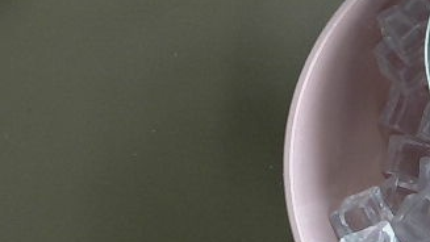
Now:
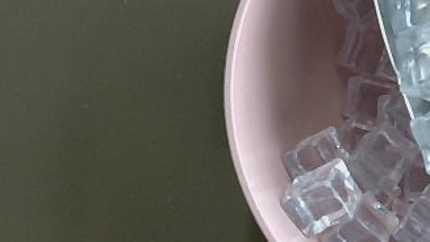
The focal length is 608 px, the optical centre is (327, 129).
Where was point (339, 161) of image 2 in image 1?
[386, 223]
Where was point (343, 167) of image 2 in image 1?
[390, 229]
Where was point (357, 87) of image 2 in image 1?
[399, 146]
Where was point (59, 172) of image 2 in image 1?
[108, 218]
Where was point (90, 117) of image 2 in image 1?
[139, 165]
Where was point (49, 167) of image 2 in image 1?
[98, 212]
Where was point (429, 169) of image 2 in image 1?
out of view
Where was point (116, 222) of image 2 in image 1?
out of view
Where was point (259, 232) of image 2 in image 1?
out of view
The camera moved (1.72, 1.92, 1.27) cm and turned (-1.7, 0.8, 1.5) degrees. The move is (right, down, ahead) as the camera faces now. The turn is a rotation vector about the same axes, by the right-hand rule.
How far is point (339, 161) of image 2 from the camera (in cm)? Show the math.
Same point in image 1: (386, 223)
Lens distortion: small
With the camera's turn undone = (386, 223) rotated by (1.7, -0.8, -1.5) degrees = (379, 203)
Disparity in y = 203 − 161 = 42 px
Pixels from centre = 203 − 129 = 74 px
Depth = (focal length × move down − pixels from centre × move ahead) ÷ disparity = (608 × 1.92 − 74 × 1.27) ÷ 42 = (1167.36 − 93.98) ÷ 42 = 1073.38 ÷ 42 = 25.6 cm
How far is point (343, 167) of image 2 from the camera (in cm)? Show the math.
Same point in image 1: (390, 229)
Lens distortion: small
With the camera's turn undone = (390, 229) rotated by (1.7, -0.8, -1.5) degrees = (384, 209)
Disparity in y = 209 − 167 = 42 px
Pixels from centre = 209 − 129 = 80 px
Depth = (focal length × move down − pixels from centre × move ahead) ÷ disparity = (608 × 1.92 − 80 × 1.27) ÷ 42 = (1167.36 − 101.6) ÷ 42 = 1065.76 ÷ 42 = 25.4 cm
